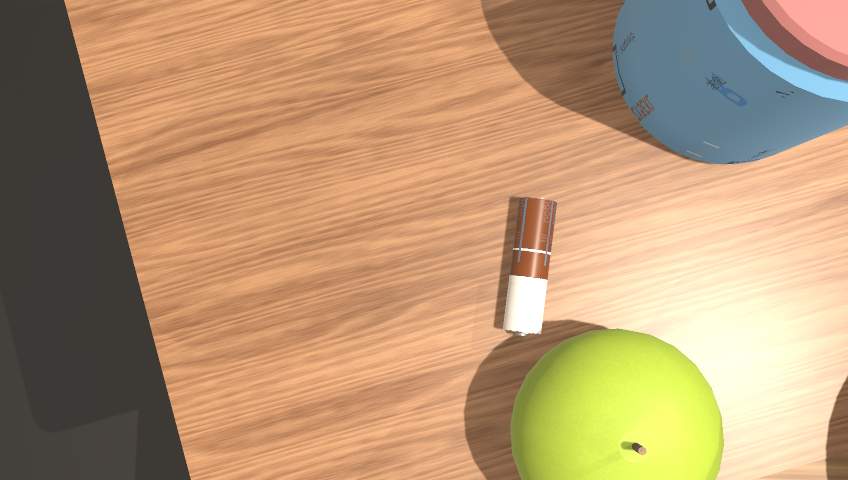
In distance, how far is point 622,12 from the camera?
0.40 m

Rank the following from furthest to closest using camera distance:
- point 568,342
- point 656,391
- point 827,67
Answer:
point 568,342, point 656,391, point 827,67

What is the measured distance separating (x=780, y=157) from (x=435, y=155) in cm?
13.3

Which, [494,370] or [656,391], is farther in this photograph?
[494,370]

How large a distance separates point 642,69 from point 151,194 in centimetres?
18.8

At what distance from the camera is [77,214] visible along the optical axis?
1137mm

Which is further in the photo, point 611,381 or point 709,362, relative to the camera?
point 709,362

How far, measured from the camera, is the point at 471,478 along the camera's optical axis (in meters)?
0.40

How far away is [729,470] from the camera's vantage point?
405 millimetres

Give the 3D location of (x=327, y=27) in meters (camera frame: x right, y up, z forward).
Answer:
(-0.037, 0.082, 0.413)

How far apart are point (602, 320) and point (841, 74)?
160mm

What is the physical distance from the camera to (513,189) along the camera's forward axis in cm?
41.0

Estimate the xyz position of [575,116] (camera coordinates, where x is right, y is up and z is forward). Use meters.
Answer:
(0.058, 0.047, 0.412)

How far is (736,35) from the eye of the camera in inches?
11.07

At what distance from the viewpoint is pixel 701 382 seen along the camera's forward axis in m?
0.36

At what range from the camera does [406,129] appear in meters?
0.41

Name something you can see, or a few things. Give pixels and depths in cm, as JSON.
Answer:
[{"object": "battery", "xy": [529, 266], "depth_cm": 39.5}]

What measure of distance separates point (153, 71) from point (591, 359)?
198 millimetres
